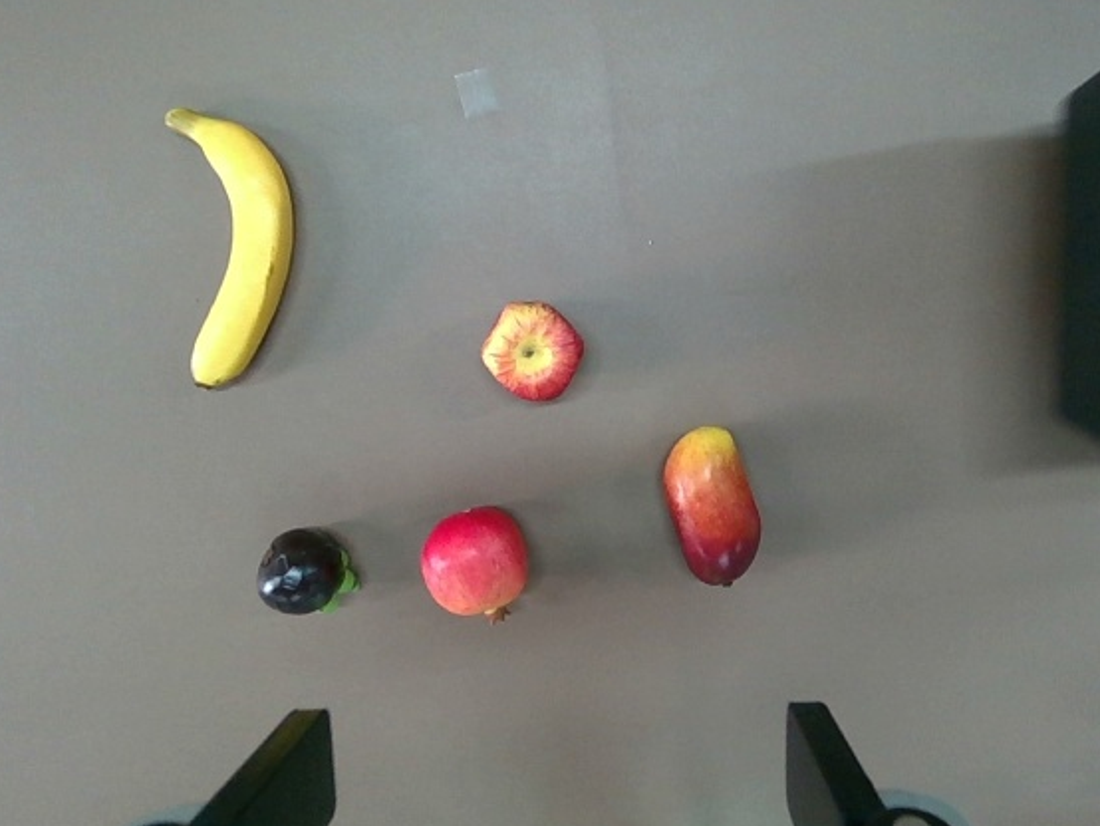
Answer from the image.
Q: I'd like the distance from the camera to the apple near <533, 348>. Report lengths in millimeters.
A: Approximately 519 mm
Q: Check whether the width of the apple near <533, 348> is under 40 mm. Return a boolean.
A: False
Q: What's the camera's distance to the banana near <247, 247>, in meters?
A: Approximately 0.525 m
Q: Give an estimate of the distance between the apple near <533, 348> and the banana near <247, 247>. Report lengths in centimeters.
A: Approximately 21.0 cm
